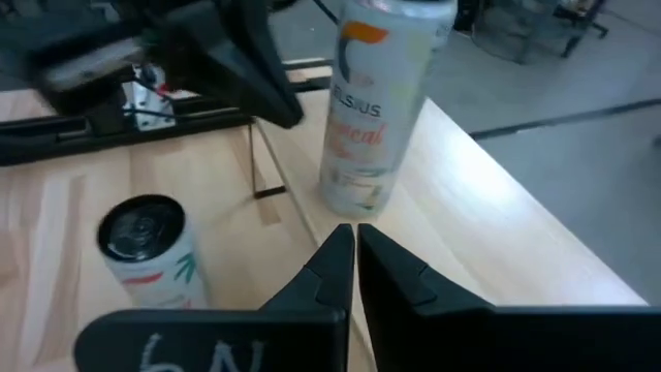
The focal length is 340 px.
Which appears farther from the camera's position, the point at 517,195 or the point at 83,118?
the point at 83,118

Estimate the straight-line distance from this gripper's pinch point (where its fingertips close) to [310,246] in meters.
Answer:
0.30

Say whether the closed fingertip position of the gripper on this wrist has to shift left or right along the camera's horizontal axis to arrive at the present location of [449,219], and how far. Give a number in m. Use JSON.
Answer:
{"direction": "right", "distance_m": 0.085}

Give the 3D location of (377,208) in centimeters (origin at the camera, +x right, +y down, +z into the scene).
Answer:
(3.6, 1.8, 24.9)

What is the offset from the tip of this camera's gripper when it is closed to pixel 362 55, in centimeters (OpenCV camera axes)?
(0.6, -8.2, 5.7)

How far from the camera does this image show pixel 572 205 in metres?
1.71

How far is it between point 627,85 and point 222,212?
356.2 cm

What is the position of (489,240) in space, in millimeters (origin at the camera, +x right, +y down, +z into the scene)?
(121, 43, 253)

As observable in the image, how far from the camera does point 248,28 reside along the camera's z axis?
0.596ft

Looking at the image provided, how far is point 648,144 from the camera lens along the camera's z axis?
2.15 meters

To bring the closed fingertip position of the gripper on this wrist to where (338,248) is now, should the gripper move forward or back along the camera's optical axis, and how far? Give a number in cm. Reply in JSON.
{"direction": "back", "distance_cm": 2.4}

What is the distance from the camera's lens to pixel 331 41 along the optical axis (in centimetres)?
271.7

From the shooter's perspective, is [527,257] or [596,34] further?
[596,34]

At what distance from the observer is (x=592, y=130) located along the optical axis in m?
2.20

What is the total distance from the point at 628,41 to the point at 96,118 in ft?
15.27

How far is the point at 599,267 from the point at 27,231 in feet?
1.83

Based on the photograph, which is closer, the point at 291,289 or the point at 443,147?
the point at 291,289

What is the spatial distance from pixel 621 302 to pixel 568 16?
362.5 cm

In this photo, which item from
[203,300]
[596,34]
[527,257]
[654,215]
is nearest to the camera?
[527,257]

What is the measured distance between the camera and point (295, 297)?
0.06 m

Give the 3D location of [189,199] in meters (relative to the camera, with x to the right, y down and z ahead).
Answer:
(-0.179, 0.021, 0.432)

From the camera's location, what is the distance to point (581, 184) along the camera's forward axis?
1825mm

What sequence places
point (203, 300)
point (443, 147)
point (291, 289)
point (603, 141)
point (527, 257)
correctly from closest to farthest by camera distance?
point (291, 289), point (527, 257), point (203, 300), point (443, 147), point (603, 141)

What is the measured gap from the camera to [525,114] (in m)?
2.26

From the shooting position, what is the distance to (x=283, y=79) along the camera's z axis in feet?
0.62

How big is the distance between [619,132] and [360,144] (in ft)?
9.21

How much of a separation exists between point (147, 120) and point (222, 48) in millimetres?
389
